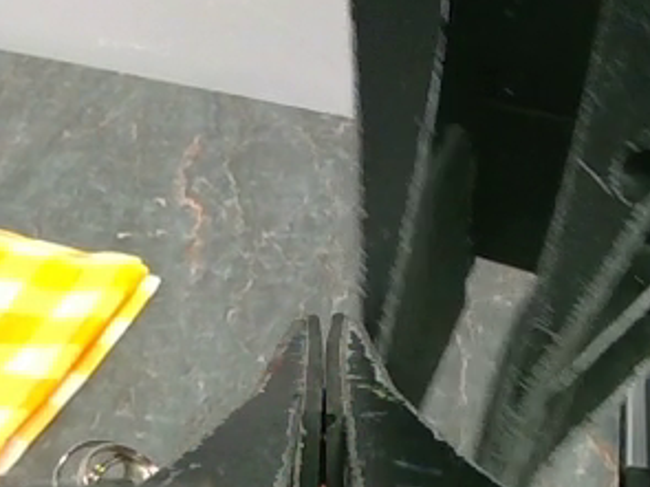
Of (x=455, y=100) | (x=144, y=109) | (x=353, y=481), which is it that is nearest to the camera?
(x=353, y=481)

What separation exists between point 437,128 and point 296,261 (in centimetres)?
40.3

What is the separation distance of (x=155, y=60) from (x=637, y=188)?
0.719 metres

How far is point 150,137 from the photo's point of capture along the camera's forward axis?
2.242ft

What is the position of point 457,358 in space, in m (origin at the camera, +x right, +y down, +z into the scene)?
(0.075, 0.065, 0.493)

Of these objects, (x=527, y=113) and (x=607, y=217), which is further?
(x=527, y=113)

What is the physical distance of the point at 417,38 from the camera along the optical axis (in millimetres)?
153

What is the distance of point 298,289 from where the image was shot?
534 millimetres

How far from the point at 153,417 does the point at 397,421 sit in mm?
359

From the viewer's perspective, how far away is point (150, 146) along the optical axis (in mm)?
669

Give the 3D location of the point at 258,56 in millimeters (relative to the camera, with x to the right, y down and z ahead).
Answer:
(-60, -169, 779)

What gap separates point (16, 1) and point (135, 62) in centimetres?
13.0

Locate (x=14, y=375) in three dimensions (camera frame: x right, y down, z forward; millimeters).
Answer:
(-158, 67, 441)

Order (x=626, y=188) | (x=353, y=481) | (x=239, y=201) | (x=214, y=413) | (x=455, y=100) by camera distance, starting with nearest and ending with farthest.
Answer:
(x=353, y=481)
(x=626, y=188)
(x=455, y=100)
(x=214, y=413)
(x=239, y=201)

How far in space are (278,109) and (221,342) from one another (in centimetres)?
30.4

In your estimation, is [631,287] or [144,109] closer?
[631,287]

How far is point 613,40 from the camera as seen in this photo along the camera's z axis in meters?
0.136

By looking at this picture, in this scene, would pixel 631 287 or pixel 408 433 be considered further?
pixel 631 287

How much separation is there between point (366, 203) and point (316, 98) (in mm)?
633

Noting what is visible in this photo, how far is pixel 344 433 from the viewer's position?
0.097 meters

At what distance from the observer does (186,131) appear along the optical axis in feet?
2.279

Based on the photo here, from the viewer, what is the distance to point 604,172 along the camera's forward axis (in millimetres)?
143

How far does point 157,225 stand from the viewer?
582 mm
